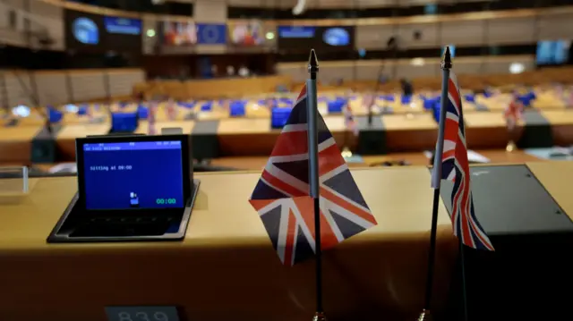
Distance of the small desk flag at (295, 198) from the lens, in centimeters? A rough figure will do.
It's about 83cm away.
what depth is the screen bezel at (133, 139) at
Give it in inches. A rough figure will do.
Looks like 36in.
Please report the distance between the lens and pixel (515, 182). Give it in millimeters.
Around 969mm.
